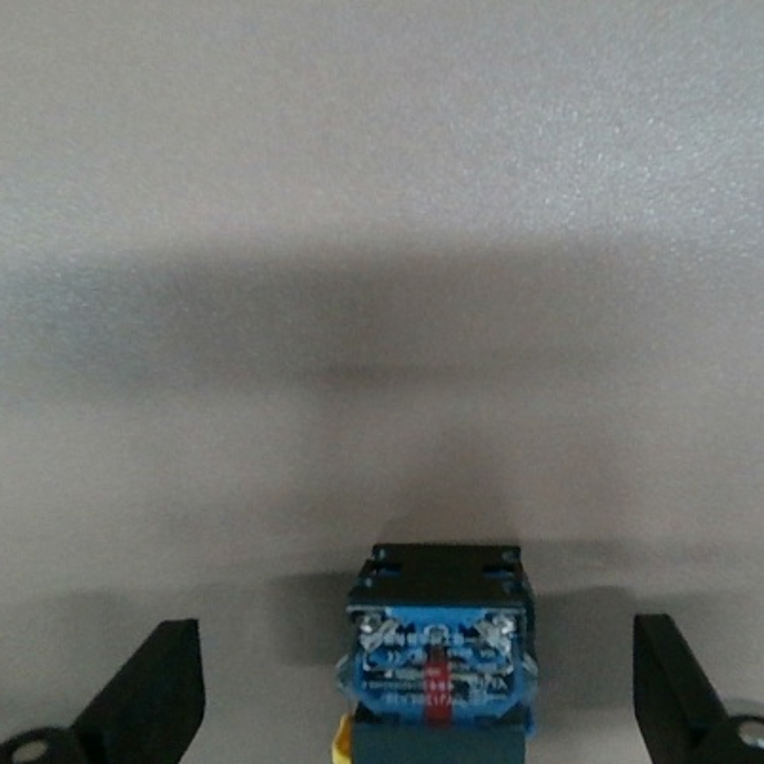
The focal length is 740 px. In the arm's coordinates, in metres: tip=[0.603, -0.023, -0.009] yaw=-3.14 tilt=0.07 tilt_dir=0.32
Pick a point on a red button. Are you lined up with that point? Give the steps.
Red button: at (434, 704)
Where the gripper would land: (417, 629)
Gap right in the picture ≈ 0.007 m
Gap up in the picture ≈ 0.004 m
Picture right, in the arm's axes = (cos(yaw), sin(yaw)) = (cos(-3.14), sin(-3.14)) = (-1.000, -0.002)
Picture up, in the arm's axes = (-sin(yaw), cos(yaw)) = (0.002, -1.000)
Move = gap right × picture right + gap up × picture up = 0.007 × (-1.000, -0.002) + 0.004 × (0.002, -1.000) = (-0.007, -0.004) m
Target = tip + move = (0.603, -0.023) + (-0.007, -0.004) = (0.596, -0.027) m
Length of the move = √((-0.007)² + (-0.004)²) = 0.008 m
Lined up (within 0.02 m)? 0.008 < 0.02, so yes
